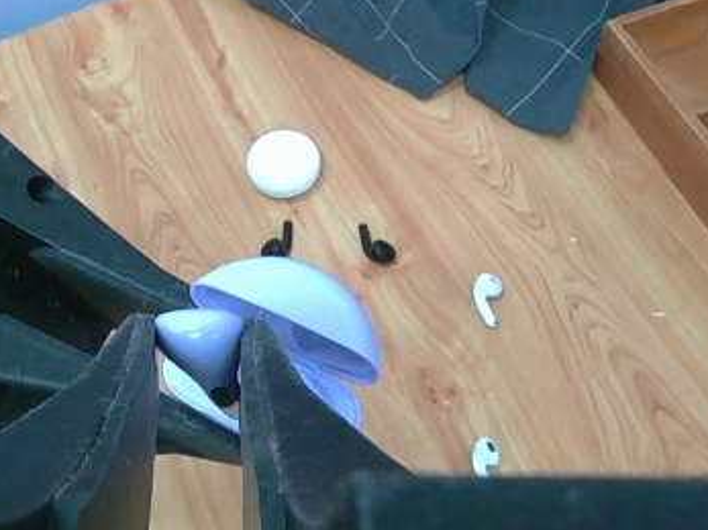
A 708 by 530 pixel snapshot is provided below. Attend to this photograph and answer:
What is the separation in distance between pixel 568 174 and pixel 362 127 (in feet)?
0.456

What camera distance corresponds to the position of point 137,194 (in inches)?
21.08

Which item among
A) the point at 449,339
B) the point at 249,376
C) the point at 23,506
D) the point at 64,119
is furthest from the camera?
the point at 64,119

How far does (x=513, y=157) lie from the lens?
54.6 centimetres

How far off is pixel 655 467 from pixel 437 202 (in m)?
0.198

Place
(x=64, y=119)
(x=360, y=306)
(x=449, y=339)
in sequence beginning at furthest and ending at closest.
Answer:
(x=64, y=119) → (x=449, y=339) → (x=360, y=306)

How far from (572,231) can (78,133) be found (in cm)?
34.7

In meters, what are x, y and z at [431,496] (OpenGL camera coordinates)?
(0.003, -0.010, -0.035)

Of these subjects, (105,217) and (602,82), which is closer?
(105,217)

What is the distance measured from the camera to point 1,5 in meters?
0.619

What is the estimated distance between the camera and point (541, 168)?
1.778 ft

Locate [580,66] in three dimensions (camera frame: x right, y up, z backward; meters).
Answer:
(0.153, 0.137, -0.565)

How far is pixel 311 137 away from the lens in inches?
21.91

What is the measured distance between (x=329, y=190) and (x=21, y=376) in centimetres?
36.3

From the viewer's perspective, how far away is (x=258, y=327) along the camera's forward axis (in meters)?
0.141

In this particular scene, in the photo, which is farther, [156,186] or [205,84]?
[205,84]

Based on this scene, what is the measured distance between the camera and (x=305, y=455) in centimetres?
8.6

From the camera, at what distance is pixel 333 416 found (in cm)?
9.9

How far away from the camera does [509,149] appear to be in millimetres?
550

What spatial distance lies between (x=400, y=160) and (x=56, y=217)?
1.205ft

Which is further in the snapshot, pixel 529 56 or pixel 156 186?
pixel 529 56

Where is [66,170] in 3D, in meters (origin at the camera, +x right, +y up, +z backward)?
(-0.206, 0.068, -0.546)

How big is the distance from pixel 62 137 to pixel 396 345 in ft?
0.947
